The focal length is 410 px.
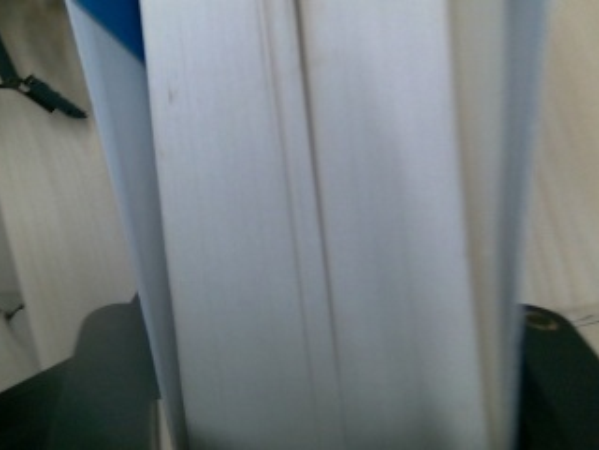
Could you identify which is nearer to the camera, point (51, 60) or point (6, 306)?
point (51, 60)

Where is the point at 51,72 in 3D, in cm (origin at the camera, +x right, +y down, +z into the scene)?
(-18.0, -11.1, 28.0)

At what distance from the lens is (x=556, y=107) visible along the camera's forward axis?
303 mm

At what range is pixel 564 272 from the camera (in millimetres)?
298

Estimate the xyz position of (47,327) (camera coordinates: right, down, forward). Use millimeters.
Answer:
(-177, 72, 270)

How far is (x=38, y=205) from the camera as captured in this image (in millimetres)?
275

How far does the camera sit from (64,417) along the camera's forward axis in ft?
0.169

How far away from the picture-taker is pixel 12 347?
0.344 meters

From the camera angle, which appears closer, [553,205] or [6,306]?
[553,205]

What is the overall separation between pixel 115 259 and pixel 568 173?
0.324 meters

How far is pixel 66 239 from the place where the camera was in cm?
27.5

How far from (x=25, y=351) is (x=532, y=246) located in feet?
1.387

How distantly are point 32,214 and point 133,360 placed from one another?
0.269 metres

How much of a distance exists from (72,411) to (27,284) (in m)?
0.273

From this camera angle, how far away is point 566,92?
0.996ft

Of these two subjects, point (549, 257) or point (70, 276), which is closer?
point (70, 276)

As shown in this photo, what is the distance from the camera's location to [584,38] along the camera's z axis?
0.306 metres

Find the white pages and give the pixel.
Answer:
(326, 225)
